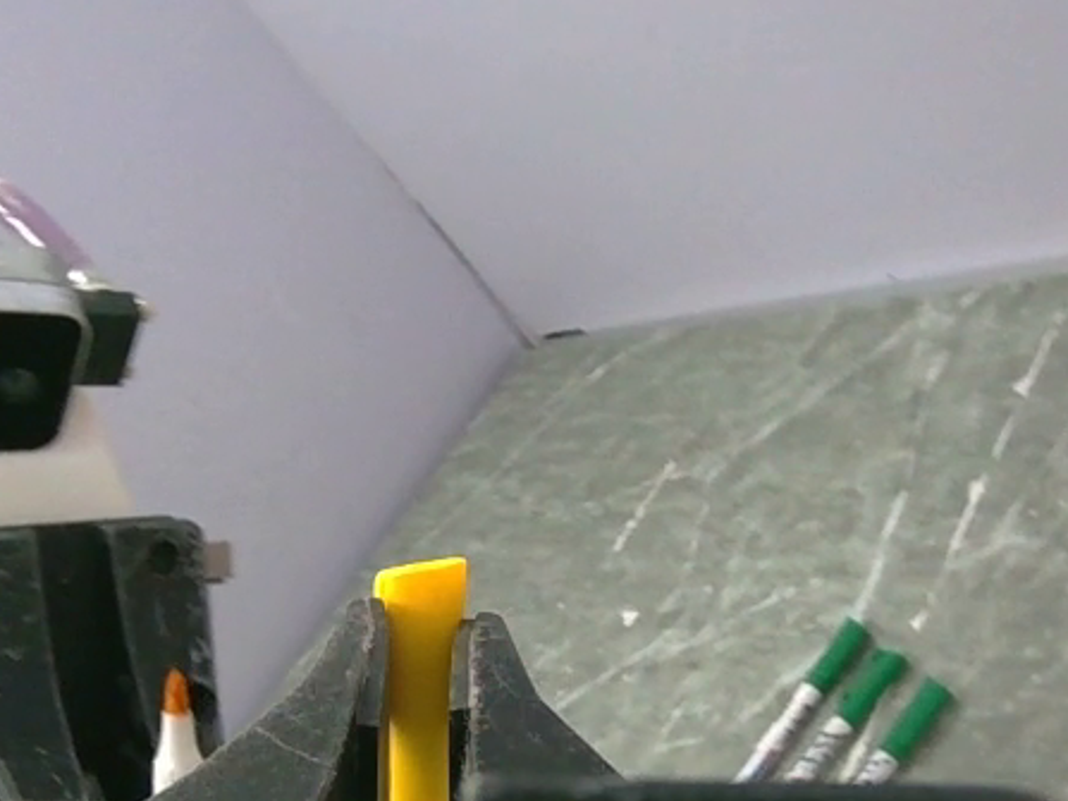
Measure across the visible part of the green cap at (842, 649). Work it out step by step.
Real size ≈ 3.8 cm
Opposite edges: (815, 686), (861, 625)
Size in the image = √((861 − 815)² + (686 − 625)²) = 76 px
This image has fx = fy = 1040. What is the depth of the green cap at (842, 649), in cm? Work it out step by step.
Depth = focal length × real size / size in the image = 1040 × 3.8 / 76 = 52.0 cm
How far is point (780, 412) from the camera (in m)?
0.674
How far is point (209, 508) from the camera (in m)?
0.834
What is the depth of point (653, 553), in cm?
65.7
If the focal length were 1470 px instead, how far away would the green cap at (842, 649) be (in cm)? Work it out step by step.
Depth = focal length × real size / size in the image = 1470 × 3.8 / 76 = 73.5 cm
